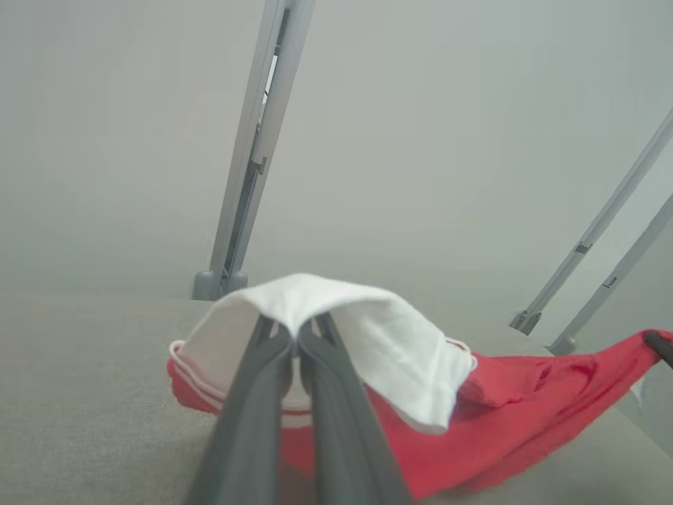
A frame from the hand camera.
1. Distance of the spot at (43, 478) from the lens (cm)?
18.8 centimeters
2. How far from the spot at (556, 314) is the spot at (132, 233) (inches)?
45.9 inches
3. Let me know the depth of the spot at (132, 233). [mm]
583 millimeters
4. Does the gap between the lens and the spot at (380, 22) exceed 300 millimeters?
Yes
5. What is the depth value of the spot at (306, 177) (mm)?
675 millimeters
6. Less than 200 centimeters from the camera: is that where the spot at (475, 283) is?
Yes
